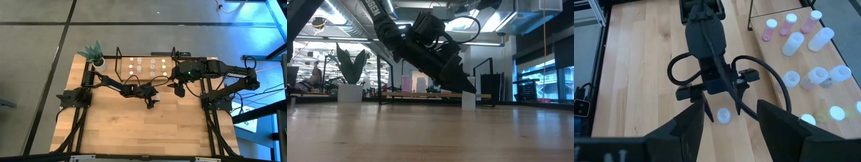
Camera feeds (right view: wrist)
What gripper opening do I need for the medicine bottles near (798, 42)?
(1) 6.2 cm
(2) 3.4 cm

2

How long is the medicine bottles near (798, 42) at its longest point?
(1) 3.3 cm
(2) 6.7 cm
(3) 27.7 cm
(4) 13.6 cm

2

